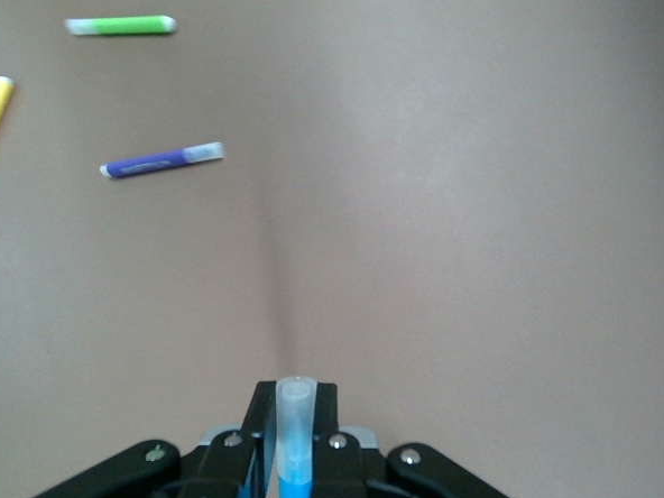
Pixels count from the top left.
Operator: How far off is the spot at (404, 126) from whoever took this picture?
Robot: Maybe 39.3 cm.
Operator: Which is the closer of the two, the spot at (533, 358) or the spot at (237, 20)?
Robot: The spot at (533, 358), it seems.
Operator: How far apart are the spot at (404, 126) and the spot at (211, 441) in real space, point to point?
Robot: My estimate is 33.5 cm.
